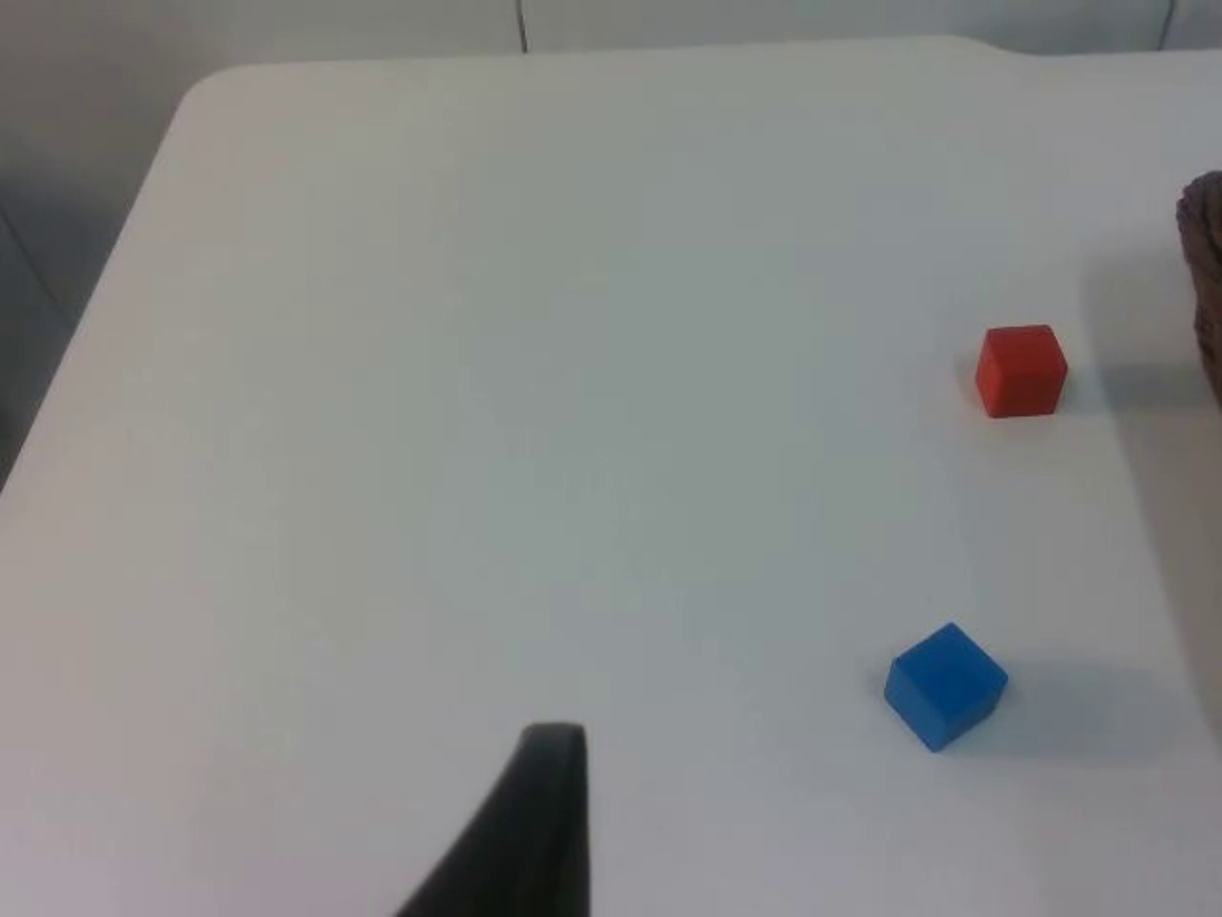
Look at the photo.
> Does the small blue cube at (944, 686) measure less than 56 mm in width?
Yes.
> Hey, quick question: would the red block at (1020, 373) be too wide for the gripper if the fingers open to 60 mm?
No.
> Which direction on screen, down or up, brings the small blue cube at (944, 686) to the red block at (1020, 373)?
up
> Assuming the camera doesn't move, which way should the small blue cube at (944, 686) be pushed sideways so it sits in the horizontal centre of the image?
left
